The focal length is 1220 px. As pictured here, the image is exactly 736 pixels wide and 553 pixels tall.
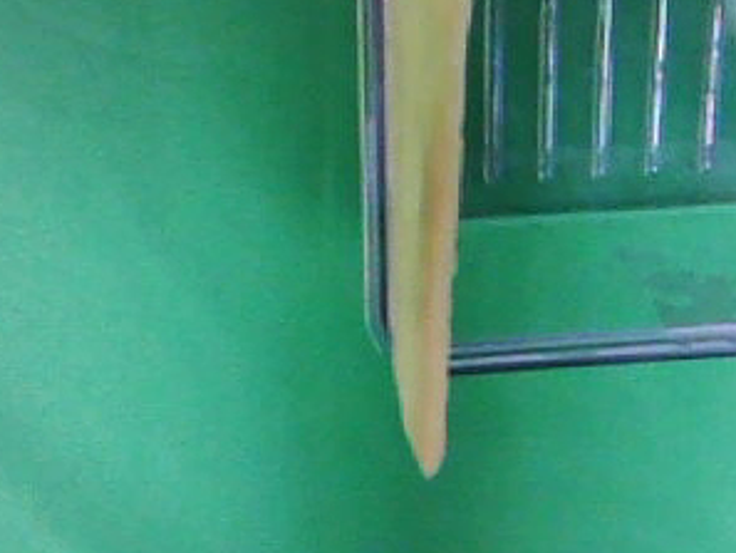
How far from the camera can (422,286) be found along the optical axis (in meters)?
0.159

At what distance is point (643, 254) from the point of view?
0.235m

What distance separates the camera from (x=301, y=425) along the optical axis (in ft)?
0.872

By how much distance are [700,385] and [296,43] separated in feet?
0.385

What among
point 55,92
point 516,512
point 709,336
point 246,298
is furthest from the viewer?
point 516,512

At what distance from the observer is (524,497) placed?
0.278 metres

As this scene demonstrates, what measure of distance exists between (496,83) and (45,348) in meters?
0.106

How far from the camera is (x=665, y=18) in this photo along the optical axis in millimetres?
234

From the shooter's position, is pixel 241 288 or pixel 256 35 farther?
pixel 241 288

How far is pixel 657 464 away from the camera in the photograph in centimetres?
27.8

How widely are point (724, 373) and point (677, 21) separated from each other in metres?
0.081

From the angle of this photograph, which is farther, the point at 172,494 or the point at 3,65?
the point at 172,494

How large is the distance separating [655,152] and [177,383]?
10.9 cm

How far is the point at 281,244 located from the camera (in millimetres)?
248

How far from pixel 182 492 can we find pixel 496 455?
69 mm

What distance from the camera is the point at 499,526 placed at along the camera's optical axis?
0.923 ft

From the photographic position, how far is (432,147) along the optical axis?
0.151m

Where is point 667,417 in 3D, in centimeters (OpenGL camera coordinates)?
(6.6, -3.1, -27.3)

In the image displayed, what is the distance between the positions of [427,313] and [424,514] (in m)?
0.129

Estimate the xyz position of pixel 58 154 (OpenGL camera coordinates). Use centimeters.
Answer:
(-5.9, 2.3, -23.6)

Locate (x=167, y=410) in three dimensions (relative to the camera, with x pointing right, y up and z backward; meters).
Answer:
(-0.042, -0.028, -0.261)

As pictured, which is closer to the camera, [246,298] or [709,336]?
[709,336]

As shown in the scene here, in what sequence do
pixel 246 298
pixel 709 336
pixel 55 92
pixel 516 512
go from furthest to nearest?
pixel 516 512
pixel 246 298
pixel 55 92
pixel 709 336
